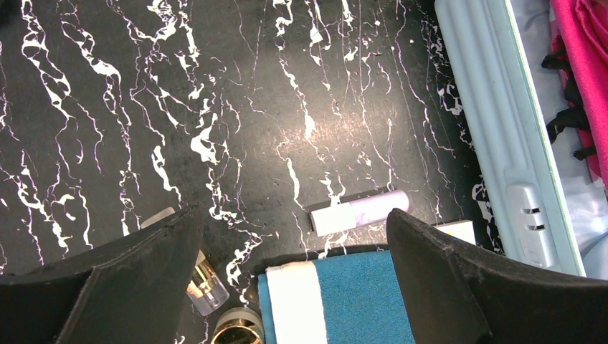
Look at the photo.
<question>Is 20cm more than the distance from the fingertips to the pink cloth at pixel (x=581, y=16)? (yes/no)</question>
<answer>No</answer>
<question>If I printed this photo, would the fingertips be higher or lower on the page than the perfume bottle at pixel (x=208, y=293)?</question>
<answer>Higher</answer>
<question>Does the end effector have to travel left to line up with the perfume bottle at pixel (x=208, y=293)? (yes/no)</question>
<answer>Yes</answer>
